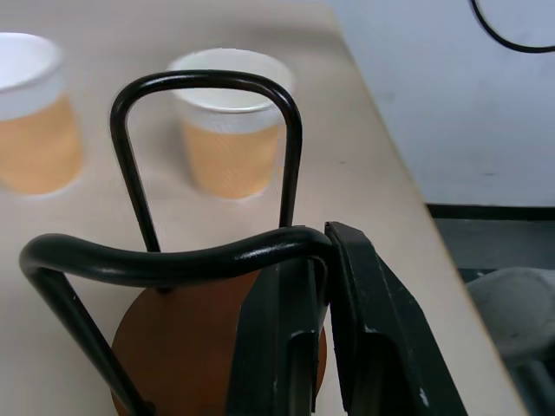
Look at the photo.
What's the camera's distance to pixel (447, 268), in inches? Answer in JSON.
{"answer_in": 8.9}

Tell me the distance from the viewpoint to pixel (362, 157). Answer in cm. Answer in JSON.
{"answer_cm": 29.2}

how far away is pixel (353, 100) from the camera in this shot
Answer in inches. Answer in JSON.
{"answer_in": 13.8}

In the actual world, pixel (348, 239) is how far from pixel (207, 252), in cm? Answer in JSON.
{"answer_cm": 3.5}

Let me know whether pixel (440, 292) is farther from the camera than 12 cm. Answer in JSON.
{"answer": true}

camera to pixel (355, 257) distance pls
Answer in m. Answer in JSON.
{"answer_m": 0.074}

